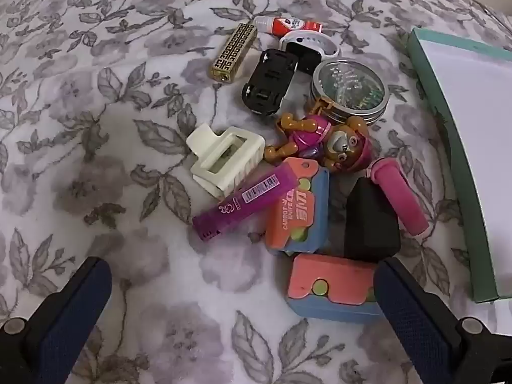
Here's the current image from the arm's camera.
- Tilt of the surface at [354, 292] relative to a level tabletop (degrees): 4
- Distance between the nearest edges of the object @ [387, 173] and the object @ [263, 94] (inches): 3
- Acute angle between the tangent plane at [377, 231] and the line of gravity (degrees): 85
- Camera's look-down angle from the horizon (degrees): 66
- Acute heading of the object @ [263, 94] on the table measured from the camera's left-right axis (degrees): 68
